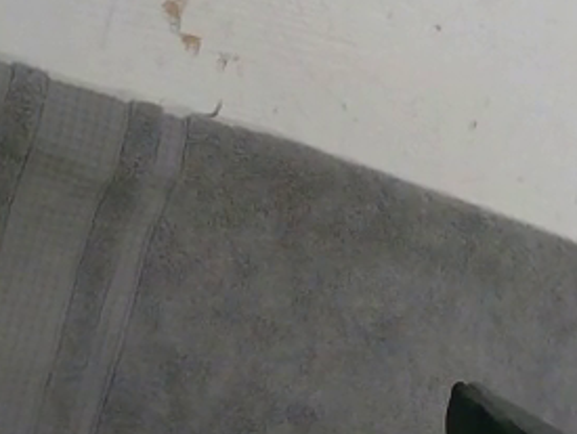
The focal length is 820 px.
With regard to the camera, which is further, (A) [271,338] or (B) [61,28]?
(A) [271,338]

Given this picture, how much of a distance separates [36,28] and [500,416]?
23.4 centimetres

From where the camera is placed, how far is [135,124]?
0.303 metres

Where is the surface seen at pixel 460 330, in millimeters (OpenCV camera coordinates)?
(76, 50, 363)

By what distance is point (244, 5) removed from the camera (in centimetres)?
33.0

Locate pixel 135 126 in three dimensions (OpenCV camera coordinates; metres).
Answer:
(-0.057, -0.033, 0.303)

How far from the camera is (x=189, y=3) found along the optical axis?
32.0cm

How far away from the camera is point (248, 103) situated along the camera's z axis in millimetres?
328

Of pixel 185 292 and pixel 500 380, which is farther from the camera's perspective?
pixel 500 380

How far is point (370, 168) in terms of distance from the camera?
346mm

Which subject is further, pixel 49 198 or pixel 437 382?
pixel 437 382

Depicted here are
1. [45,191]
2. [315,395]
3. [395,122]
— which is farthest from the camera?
[395,122]

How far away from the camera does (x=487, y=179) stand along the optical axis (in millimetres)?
375

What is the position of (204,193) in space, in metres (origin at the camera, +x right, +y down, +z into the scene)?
(-0.032, -0.009, 0.314)

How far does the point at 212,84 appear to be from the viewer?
322 millimetres

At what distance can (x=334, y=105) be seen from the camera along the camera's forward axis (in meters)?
0.344

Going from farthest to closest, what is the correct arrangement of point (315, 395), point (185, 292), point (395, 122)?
1. point (395, 122)
2. point (315, 395)
3. point (185, 292)

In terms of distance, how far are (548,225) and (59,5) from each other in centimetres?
23.8

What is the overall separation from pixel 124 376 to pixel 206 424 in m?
0.038

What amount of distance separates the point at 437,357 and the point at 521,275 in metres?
0.057

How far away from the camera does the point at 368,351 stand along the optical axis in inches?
13.49

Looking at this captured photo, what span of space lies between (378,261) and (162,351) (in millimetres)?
99

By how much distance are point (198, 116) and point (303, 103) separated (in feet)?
0.151
